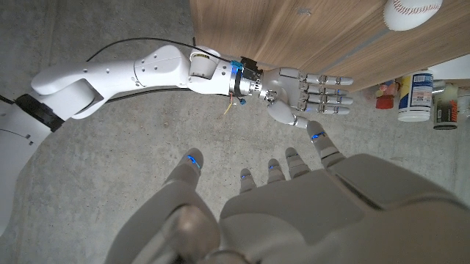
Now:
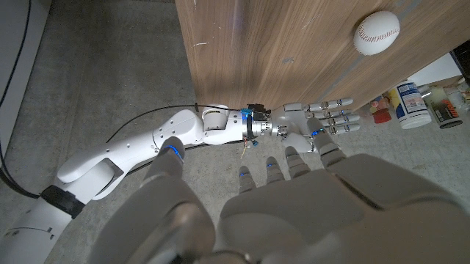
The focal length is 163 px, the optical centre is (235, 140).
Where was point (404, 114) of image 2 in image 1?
[406, 106]
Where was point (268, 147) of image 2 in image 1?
[263, 106]
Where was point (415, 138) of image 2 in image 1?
[406, 131]
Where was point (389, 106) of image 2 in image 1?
[396, 94]
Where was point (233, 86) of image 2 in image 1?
[237, 28]
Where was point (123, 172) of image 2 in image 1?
[103, 98]
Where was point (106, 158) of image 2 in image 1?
[84, 78]
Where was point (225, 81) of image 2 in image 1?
[228, 19]
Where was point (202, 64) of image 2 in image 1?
out of view
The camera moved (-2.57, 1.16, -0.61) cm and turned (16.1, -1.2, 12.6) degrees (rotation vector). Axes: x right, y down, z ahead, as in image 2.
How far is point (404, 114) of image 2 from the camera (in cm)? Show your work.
Same point in image 1: (406, 106)
Lens distortion: small
With the camera's turn undone = (406, 106) rotated by (-16.1, 1.2, -12.6) degrees = (398, 116)
Parallax in x = 398 − 404 = -6 px, too small to triangulate
Depth by eye ≈ 81.5 cm
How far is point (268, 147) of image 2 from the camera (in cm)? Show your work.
Same point in image 1: (263, 106)
Lens distortion: small
With the camera's turn undone = (263, 106) rotated by (-16.1, 1.2, -12.6) degrees = (263, 146)
Parallax in x = 263 − 268 = -5 px, too small to triangulate
Depth by eye ≈ 88.5 cm
